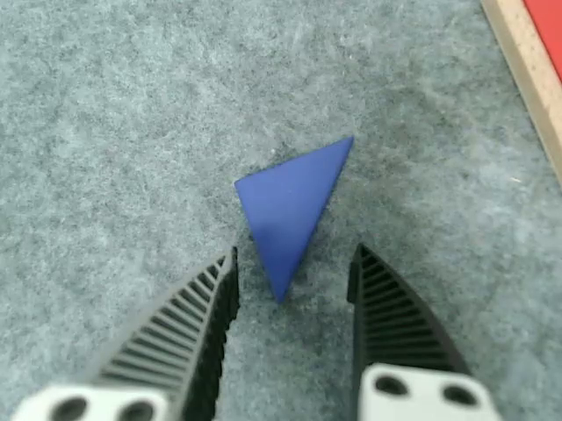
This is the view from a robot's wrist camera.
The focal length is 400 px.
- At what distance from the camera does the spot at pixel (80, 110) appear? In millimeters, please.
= 138
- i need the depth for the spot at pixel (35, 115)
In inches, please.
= 5.4
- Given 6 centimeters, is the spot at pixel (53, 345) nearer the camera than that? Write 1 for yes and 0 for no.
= 0
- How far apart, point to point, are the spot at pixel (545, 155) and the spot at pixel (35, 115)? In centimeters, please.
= 17.3
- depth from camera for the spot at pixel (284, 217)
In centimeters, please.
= 12.7
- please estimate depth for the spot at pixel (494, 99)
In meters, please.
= 0.136
